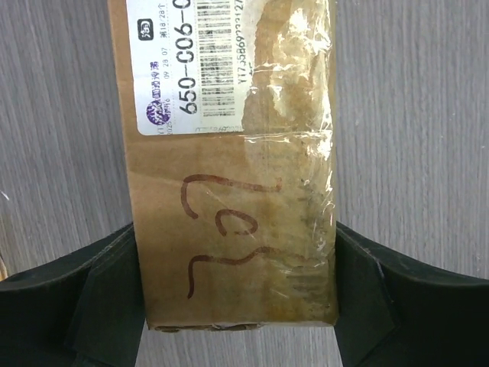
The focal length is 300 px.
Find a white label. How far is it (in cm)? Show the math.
Position in the image: (192, 66)
Edges: (132, 68), (251, 62)
Span in pixels = sqrt((251 - 132)^2 + (68 - 62)^2) = 119 px
True span ≈ 3.8 cm
Depth = focal length * true span / span in pixels = 300 * 3.8 / 119 = 9.6 cm
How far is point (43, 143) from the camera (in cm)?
17.4
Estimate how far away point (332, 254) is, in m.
0.10
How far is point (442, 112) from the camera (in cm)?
16.9
